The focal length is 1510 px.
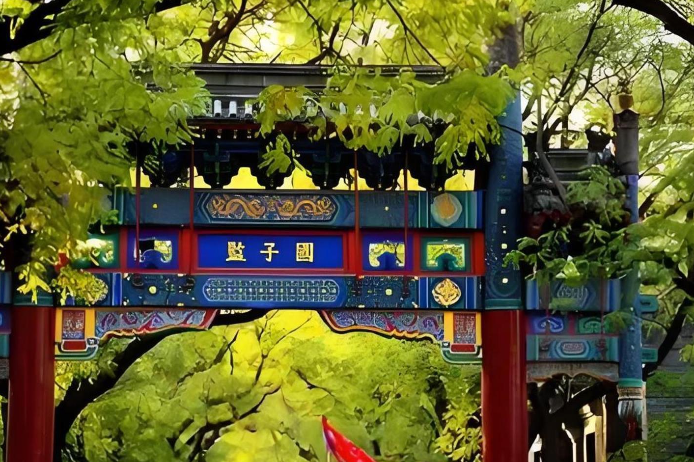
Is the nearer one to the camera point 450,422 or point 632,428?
point 632,428

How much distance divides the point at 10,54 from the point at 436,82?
22.0ft

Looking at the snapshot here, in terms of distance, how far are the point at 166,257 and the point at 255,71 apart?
281cm

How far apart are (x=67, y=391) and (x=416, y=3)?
16.1m

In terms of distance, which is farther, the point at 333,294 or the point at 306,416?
the point at 306,416

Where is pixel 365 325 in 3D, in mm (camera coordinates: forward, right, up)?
(20313, 251, -1267)

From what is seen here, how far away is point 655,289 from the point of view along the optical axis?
2520cm

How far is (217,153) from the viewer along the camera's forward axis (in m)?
20.3

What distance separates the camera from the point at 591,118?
24.0 metres

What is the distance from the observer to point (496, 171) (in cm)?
2070

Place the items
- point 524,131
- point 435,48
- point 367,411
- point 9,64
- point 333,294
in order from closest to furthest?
point 435,48
point 9,64
point 333,294
point 524,131
point 367,411

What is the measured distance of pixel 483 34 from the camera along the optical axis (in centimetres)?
1200

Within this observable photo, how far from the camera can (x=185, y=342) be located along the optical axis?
30.8 m

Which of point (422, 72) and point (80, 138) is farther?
point (422, 72)

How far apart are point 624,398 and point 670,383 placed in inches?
96.9

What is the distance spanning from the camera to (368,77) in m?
11.7

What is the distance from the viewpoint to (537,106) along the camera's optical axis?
945 inches

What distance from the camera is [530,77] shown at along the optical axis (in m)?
13.2

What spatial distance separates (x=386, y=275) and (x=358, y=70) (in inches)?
341

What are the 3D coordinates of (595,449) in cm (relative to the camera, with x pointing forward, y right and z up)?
(4006, 654, -577)

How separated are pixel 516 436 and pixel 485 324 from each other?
61.1 inches

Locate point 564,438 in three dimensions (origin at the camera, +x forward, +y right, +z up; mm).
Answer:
(26773, 3840, -3660)

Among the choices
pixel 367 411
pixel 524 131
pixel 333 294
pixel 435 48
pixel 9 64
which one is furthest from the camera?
pixel 367 411
